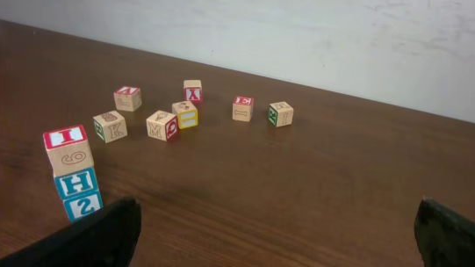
Input: With 180 millimeters more along my pointing direction, would I still be short of the pale block at x=110, y=126?
Output: Yes
Input: Do we move right or left to line up with the pale block at x=110, y=126?
Output: left
